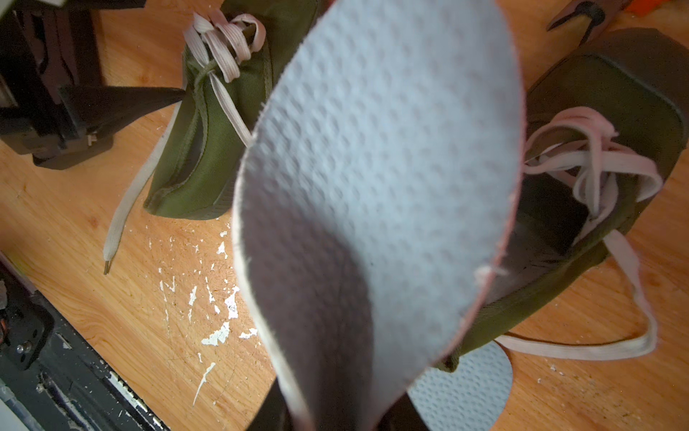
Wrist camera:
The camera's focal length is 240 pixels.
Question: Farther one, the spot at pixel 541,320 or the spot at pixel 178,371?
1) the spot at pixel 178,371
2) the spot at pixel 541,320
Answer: 1

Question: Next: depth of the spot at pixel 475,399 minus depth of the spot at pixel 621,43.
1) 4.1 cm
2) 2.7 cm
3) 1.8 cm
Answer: 1

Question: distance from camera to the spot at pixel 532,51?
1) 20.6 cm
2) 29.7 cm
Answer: 1

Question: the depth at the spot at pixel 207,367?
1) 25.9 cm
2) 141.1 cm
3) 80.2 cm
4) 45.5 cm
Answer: 1

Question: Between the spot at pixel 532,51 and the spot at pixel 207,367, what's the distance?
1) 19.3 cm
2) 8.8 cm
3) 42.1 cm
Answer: 3

